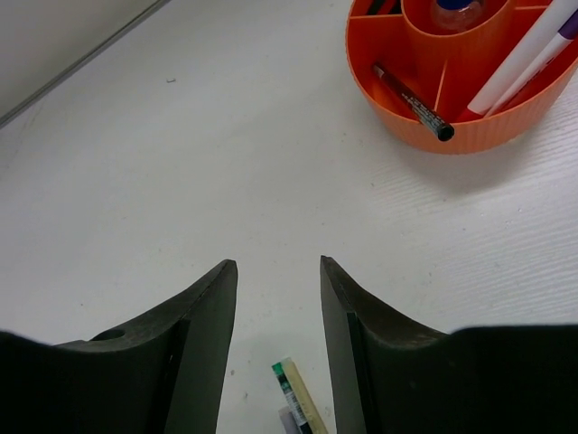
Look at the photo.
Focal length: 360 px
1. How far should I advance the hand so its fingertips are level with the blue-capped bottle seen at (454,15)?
5.5 inches
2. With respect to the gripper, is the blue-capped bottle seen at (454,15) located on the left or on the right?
right
